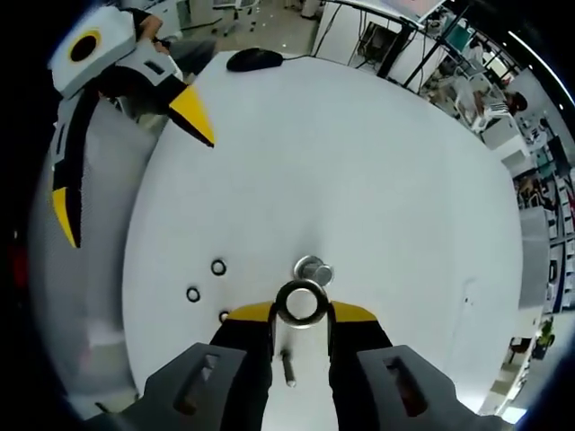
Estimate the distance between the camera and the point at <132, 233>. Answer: 7.4 in
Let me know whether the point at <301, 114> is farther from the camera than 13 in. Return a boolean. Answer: false
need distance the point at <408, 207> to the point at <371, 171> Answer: 3.1 in
